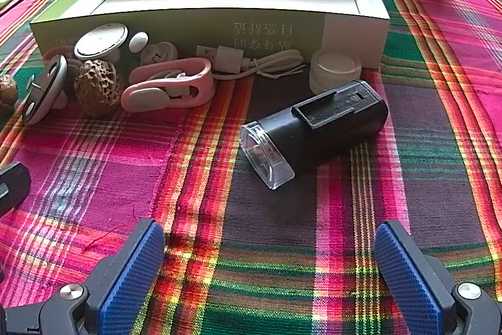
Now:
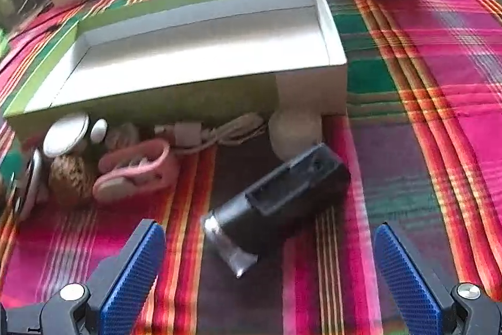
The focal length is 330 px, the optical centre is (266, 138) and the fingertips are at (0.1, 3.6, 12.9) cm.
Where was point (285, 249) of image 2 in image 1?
[320, 173]
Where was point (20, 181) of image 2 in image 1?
[38, 84]
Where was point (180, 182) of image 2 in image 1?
[214, 103]
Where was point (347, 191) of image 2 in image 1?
[379, 132]
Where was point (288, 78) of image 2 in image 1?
[336, 22]
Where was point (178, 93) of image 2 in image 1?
[225, 19]
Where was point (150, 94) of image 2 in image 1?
[196, 15]
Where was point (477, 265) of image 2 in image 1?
[497, 215]
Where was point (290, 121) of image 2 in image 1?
[333, 58]
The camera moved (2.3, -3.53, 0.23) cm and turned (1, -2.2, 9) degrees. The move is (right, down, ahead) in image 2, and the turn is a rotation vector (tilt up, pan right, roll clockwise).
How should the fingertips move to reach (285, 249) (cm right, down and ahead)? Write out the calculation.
In image 1: (320, 173)
Lens distortion: small
With the camera's turn undone = (320, 173) rotated by (-1, 2.2, -9) degrees = (338, 169)
Shift in y = 169 - 249 = -80 px
Pixels from centre = 169 - 138 = 31 px
Depth = (focal length * move down - pixels from centre * move ahead) / shift = (330 * (-3.53) - 31 * 0.23) / (-80) = (-1164.9 - 7.13) / (-80) = -1172.03 / (-80) = 14.7 cm
Right of the camera ≈ 0.9 cm
Down from the camera ≈ 5.1 cm
From the fingertips = (right, down, depth) - fingertips = (0.9, 5.1, 14.7) - (0.1, 3.6, 12.9) = (0.8, 1.5, 1.8) cm
Would the fingertips close on that exact spot? no
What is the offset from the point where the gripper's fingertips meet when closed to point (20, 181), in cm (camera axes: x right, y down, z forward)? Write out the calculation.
In image 1: (38, 84)
Lens distortion: too large to triangulate
Depth ≈ 16.5 cm
Right of the camera ≈ -15.6 cm
Down from the camera ≈ 2.7 cm
From the fingertips = (right, down, depth) - fingertips = (-15.6, 2.7, 16.5) - (0.1, 3.6, 12.9) = (-15.7, -0.9, 3.6) cm
Would the fingertips close on that exact spot? no
